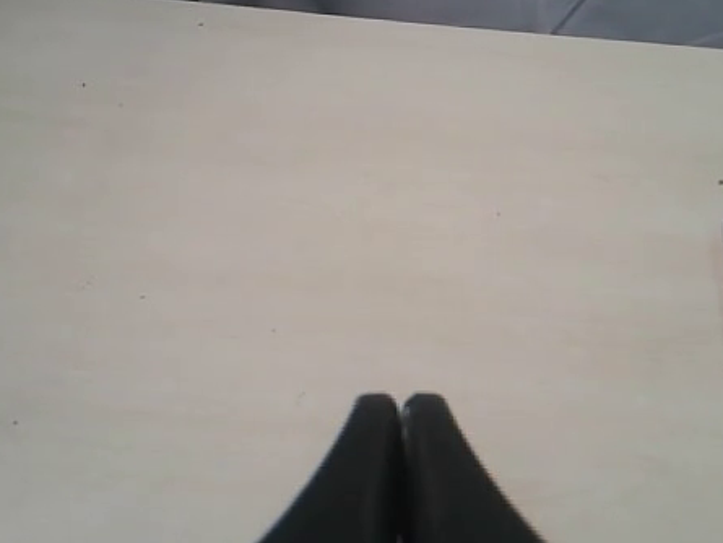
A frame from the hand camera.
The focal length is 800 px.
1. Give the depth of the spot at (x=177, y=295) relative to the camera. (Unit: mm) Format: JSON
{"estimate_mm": 381}
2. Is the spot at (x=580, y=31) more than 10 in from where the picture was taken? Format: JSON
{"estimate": true}
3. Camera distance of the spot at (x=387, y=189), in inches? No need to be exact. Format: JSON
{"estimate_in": 18}
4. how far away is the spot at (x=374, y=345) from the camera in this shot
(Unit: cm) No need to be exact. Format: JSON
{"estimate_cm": 36}
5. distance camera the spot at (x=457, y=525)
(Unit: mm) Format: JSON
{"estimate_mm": 81}
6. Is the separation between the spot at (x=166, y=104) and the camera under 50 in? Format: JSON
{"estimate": true}
